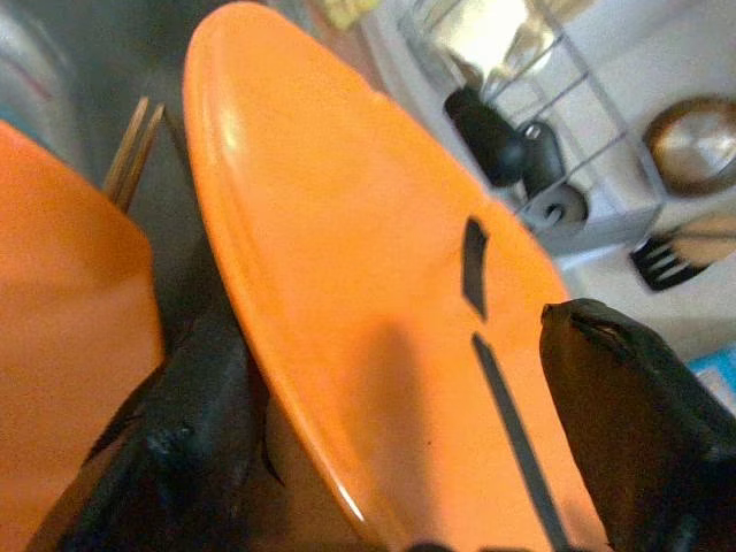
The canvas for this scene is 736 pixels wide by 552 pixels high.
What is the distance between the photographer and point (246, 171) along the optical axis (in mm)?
102

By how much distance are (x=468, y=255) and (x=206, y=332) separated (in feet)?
0.498

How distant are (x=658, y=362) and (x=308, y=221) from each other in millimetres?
81

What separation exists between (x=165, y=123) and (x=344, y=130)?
0.124 m

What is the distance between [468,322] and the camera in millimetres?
167

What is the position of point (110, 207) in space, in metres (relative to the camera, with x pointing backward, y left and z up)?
(-0.184, 0.104, 0.028)

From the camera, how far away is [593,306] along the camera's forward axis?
8.8cm

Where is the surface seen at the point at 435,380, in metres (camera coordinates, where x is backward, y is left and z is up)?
(-0.129, -0.017, -0.029)

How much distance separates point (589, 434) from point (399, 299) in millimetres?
66

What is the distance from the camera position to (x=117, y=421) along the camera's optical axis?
6.1 centimetres

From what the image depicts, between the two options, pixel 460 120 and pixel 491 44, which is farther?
pixel 491 44

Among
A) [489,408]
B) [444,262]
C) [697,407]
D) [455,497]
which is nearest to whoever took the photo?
[697,407]

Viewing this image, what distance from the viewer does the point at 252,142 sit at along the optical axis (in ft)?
0.357

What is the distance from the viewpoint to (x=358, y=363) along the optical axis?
106mm

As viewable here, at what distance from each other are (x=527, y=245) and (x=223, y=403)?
0.704 feet

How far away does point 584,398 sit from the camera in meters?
0.084

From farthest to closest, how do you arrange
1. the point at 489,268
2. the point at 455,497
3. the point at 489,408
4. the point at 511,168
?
the point at 511,168 > the point at 489,268 > the point at 489,408 > the point at 455,497

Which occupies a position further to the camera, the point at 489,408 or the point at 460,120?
the point at 460,120

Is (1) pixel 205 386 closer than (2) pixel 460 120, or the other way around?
(1) pixel 205 386

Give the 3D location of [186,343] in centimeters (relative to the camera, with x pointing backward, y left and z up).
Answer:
(-7.1, 2.8, -1.0)

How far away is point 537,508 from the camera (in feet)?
0.414

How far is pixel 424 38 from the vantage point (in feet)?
1.369

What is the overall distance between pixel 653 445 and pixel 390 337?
0.067m
